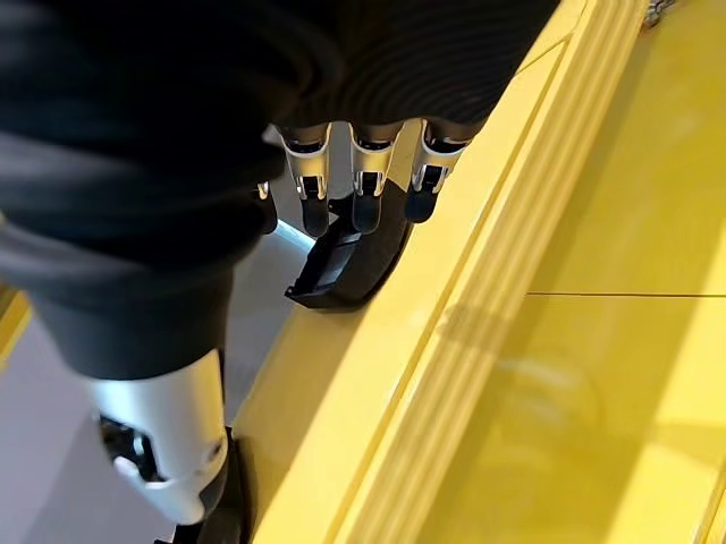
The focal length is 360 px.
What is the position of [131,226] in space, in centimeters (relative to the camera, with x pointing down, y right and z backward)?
(-0.9, -3.0, -5.0)

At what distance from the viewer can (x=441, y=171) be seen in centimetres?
13.9

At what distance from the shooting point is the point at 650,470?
369 mm

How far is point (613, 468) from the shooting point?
0.395 m

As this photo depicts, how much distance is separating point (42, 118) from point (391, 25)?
5.3 centimetres

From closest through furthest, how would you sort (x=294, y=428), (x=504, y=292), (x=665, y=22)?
(x=504, y=292), (x=294, y=428), (x=665, y=22)

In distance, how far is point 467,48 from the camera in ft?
0.220

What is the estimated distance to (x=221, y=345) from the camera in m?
0.071

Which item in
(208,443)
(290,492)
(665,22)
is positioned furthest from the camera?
(665,22)

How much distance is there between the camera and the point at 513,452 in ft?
1.605

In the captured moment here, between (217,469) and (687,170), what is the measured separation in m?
0.674

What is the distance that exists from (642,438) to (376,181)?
43.8cm

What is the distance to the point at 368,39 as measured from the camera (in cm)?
6.2

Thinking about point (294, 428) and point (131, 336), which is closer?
point (131, 336)

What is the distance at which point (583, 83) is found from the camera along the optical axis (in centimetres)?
22.0

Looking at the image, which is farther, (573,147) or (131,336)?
(573,147)

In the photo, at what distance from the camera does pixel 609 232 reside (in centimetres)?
53.9

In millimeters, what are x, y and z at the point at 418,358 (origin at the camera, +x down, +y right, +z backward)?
(39, 41, -202)

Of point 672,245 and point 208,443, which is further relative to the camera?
point 672,245

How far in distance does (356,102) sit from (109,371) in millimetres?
71

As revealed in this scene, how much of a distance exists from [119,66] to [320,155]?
4.14 inches

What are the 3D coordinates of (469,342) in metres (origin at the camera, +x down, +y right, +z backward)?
(0.030, 0.069, -0.202)

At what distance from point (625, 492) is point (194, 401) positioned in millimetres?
487
